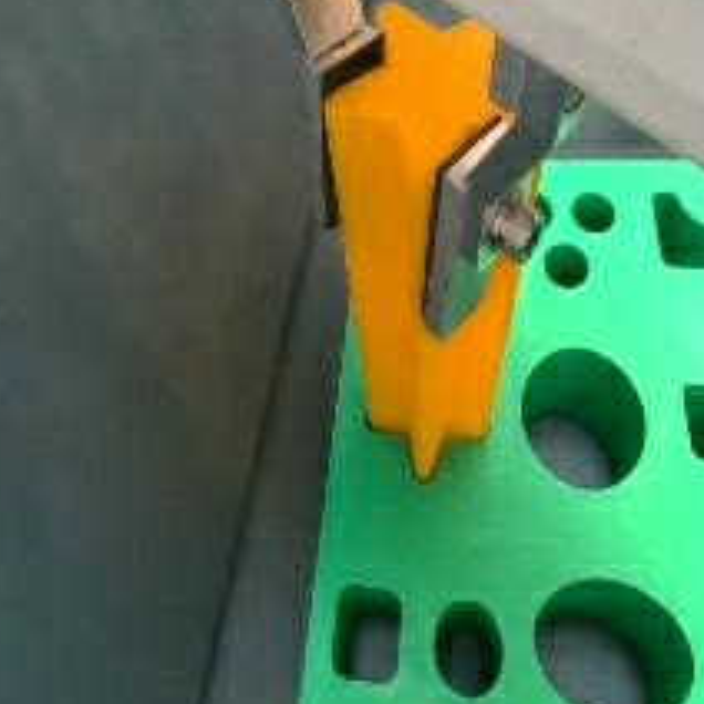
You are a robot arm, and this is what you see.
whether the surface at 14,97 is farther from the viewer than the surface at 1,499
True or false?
True
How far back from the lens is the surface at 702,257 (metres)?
Around 0.271 metres
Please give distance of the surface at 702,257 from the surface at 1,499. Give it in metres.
Around 0.345 metres
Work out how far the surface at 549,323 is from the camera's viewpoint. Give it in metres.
Around 0.235 metres
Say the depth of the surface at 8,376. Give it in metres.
Around 0.223 metres
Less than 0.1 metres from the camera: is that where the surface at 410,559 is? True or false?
False
